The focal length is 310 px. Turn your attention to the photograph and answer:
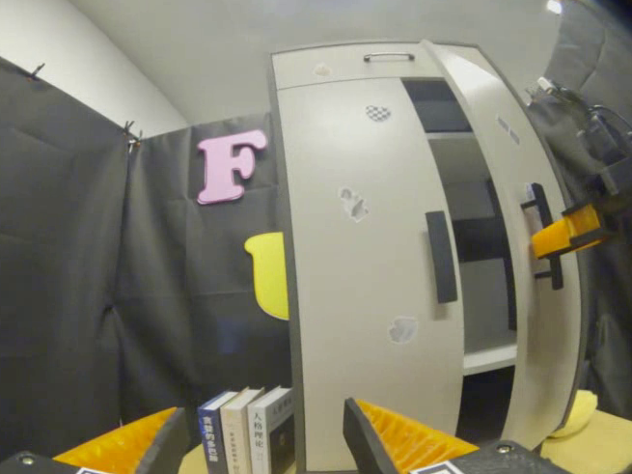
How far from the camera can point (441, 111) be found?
634 mm

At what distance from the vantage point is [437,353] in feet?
1.480

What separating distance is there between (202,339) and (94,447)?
1059 millimetres

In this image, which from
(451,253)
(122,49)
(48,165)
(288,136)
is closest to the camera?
(451,253)

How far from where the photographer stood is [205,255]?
42.39 inches

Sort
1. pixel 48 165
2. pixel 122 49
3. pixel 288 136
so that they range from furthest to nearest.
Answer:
pixel 122 49 → pixel 48 165 → pixel 288 136

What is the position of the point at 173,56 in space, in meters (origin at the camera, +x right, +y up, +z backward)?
(-1.100, 1.782, -1.997)

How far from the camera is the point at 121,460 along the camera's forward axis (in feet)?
0.230

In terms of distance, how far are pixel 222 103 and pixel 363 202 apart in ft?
8.875

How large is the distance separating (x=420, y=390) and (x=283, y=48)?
0.872 m

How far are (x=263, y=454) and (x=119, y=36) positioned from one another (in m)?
3.076

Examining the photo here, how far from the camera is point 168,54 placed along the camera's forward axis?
1.968m

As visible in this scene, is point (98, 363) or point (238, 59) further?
point (238, 59)

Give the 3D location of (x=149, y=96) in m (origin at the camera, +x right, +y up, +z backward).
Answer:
(-1.362, 1.430, -2.131)

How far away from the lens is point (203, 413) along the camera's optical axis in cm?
49.9

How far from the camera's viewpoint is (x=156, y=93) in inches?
88.69

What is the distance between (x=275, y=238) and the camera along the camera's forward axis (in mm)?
1078

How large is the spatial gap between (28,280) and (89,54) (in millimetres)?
2025

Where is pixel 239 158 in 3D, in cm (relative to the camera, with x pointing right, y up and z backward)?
(-28.6, 35.0, -114.3)

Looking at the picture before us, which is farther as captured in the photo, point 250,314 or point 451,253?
point 250,314

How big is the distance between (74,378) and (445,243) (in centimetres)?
114.5

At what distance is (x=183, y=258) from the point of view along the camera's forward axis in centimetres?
107.9

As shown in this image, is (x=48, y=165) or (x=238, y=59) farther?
(x=238, y=59)
